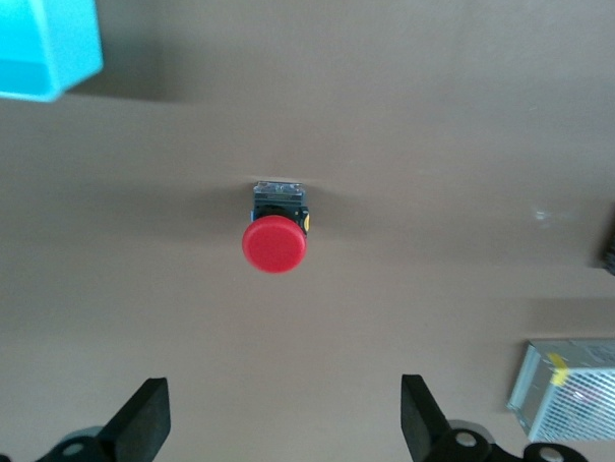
- The spot at pixel (261, 337) vs the spot at pixel (208, 452): is the first one farther from the camera? Yes or no?
- no
- The spot at pixel (500, 65) vs the spot at pixel (527, 441): is the first one farther from the camera? Yes or no?
- no
- Give me the depth of the spot at pixel (140, 164). Round it.
- 0.29 m
- I need to know if the spot at pixel (577, 109) is closer than 0.2 m to the camera. Yes or no?
- no
- Depth to the spot at pixel (397, 152), please. Round it.
- 0.29 m
